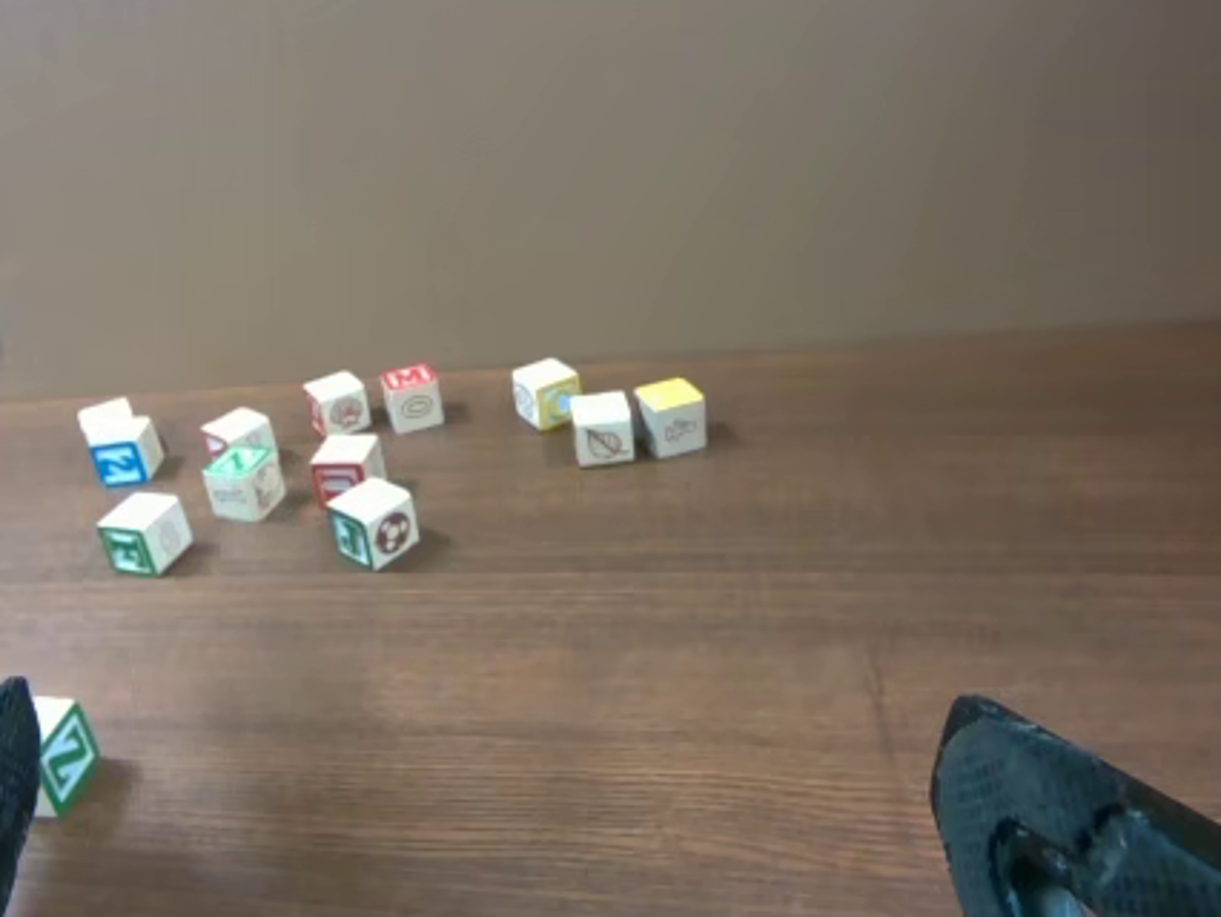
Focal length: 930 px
To put the red-faced cube at pixel <345, 459> dead centre, is aiming the camera a bit more to the right the correct fix? Return JSON.
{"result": "no"}
For the green-lettered cube at pixel <73, 749> to have a larger x coordinate than the pale wooden cube at pixel <371, 511>, which way must the x-axis increase across the image: right or left? Return JSON.
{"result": "left"}
Slicing the image top to bottom at a point between the pale wooden cube at pixel <371, 511> and the green-lettered cube at pixel <73, 749>, would the pale wooden cube at pixel <371, 511> be in the left or right half? Return JSON.
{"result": "right"}
